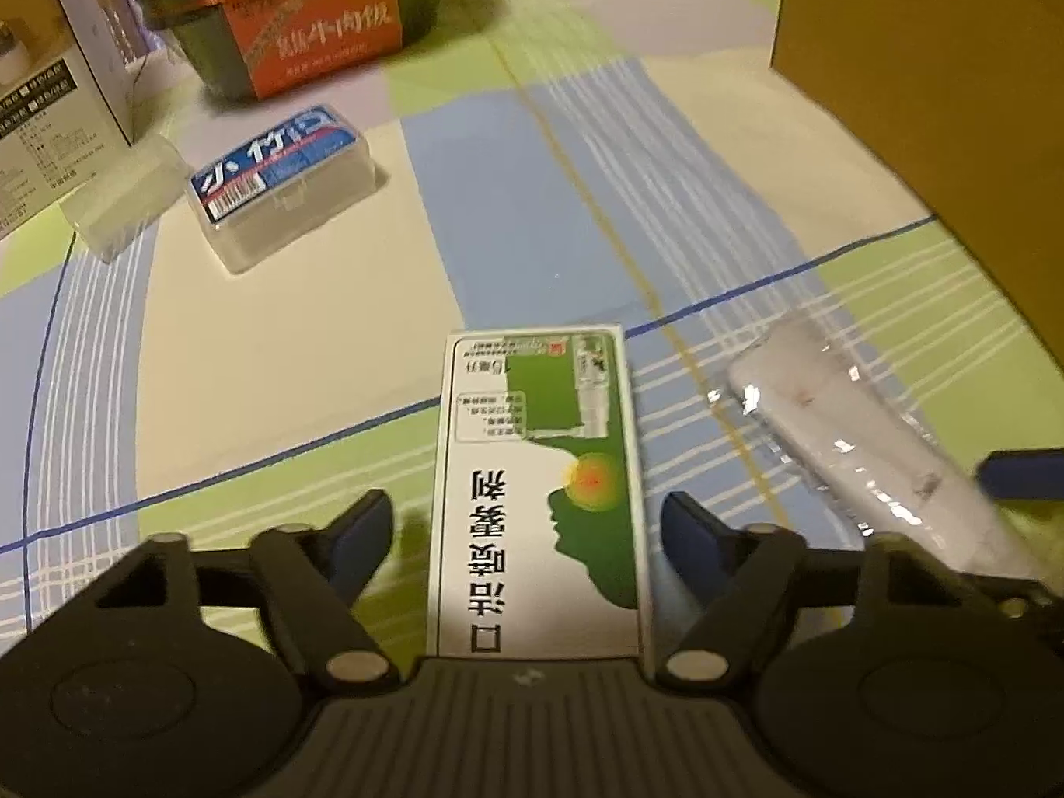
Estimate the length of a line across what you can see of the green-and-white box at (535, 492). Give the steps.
Actual size ≈ 5.5 cm
Endpoints: (434, 492), (643, 492)
Size in the image = 643 − 434 = 209 px
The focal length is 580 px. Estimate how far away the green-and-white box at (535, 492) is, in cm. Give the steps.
Depth = focal length × actual size / size in the image = 580 × 5.5 / 209 = 15.3 cm
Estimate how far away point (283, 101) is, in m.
0.31
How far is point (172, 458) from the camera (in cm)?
19.0
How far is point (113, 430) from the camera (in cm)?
19.7
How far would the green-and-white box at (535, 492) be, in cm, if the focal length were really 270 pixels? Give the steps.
Depth = focal length × actual size / size in the image = 270 × 5.5 / 209 = 7.1 cm
